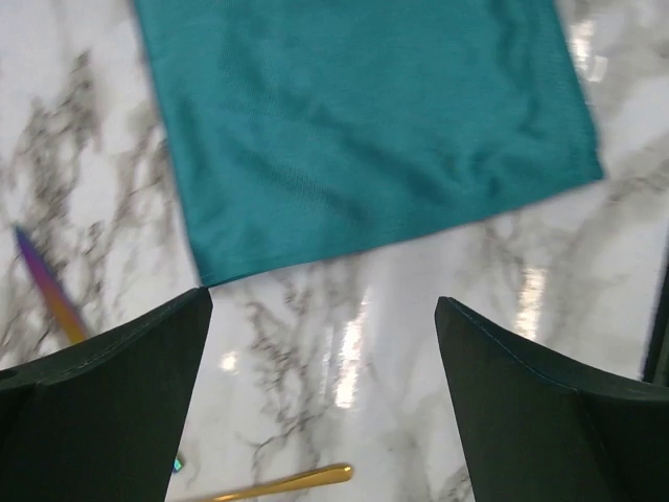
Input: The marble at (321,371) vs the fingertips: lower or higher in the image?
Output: The marble at (321,371) is lower in the image.
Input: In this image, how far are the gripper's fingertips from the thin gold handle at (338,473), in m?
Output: It's 0.16 m.
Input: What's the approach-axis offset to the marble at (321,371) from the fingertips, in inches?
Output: The marble at (321,371) is 1 in ahead.
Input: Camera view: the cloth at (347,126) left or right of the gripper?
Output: Should be right.
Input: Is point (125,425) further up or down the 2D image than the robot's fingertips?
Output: In the 2D image, point (125,425) appears further down.
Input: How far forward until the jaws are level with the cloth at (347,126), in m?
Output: Something like 0.13 m.
